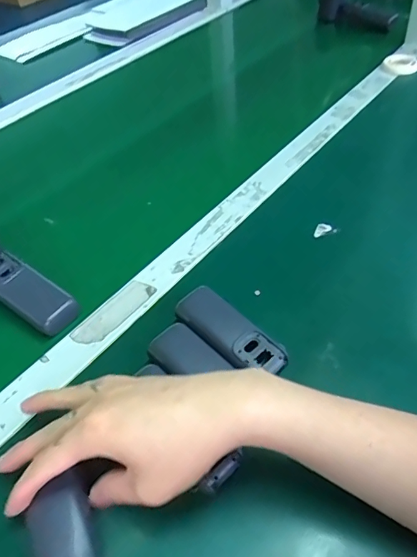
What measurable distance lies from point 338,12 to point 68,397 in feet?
2.951

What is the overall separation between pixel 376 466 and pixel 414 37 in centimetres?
78.5

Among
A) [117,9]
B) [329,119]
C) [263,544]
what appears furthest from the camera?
[117,9]

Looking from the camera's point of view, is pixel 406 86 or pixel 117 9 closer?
pixel 406 86

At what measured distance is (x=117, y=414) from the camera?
0.291 meters

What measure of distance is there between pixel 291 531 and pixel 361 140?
0.491 m

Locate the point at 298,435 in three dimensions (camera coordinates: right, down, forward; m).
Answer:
(0.053, 0.092, 0.281)

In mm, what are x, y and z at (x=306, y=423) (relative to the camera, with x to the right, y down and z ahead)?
(58, 85, 280)

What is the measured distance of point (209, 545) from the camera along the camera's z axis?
31.5cm

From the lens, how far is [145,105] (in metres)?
1.039

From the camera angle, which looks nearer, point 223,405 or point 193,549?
point 223,405

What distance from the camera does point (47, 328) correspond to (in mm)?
431

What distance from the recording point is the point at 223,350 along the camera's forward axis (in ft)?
1.313

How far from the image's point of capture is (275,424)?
28.1 centimetres

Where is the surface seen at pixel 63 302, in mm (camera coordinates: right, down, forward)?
(-134, 22, 447)

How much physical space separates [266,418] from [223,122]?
3.376 feet

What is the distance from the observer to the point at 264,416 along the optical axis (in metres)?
0.280

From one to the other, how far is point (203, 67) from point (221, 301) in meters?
0.821

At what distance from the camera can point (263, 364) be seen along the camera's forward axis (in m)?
0.396

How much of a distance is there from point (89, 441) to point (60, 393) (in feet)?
0.228

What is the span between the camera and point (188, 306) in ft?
1.414

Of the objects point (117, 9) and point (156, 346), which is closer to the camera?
point (156, 346)

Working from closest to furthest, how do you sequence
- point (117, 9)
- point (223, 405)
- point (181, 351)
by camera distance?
point (223, 405), point (181, 351), point (117, 9)
